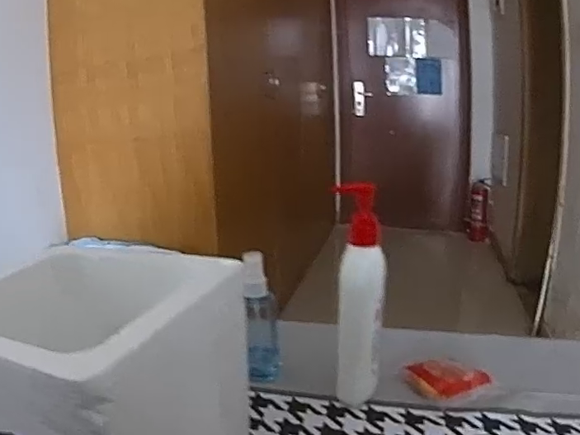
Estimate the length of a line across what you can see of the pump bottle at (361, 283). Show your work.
Real span ≈ 19.7 cm
Opposite edges: (360, 403), (362, 182)
Span in pixels = √((362 - 360)² + (403 - 182)²) = 221 px
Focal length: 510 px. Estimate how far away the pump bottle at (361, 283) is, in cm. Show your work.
Depth = focal length · real span / span in pixels = 510 · 19.7 / 221 = 45.5 cm
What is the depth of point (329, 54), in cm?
335.8
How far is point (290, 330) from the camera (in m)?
0.609
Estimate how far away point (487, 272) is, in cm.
284.9
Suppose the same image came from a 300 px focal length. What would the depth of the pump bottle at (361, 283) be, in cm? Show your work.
Depth = focal length · real span / span in pixels = 300 · 19.7 / 221 = 26.7 cm
